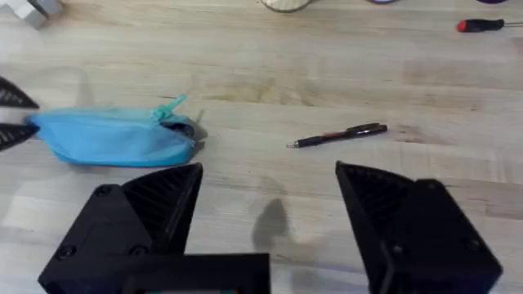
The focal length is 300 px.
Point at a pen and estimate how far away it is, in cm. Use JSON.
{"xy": [373, 129], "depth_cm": 42.4}
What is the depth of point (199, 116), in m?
0.469
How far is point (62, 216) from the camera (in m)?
0.444
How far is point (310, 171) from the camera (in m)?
0.423
